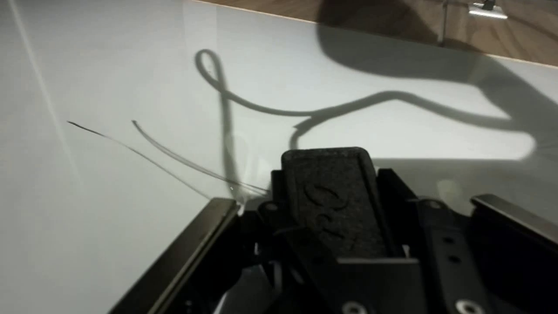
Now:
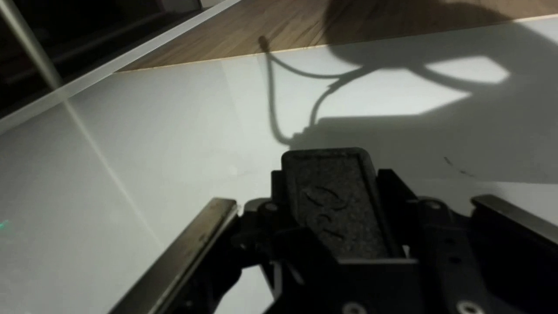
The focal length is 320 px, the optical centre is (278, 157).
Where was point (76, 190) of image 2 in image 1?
out of view
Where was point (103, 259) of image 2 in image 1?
out of view
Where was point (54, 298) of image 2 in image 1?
out of view
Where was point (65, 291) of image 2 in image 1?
out of view
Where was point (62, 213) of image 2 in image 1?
out of view
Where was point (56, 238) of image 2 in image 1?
out of view
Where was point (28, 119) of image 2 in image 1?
out of view
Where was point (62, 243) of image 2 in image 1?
out of view
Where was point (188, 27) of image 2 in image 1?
out of view
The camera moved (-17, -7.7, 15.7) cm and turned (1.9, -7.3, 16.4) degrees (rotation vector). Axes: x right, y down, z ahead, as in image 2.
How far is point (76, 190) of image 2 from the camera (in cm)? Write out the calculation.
Match in image 1: out of view, so can't triangulate
Depth by eye: about 34.3 cm
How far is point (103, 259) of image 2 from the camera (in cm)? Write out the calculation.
Match in image 1: out of view, so can't triangulate
Depth by eye: about 24.7 cm
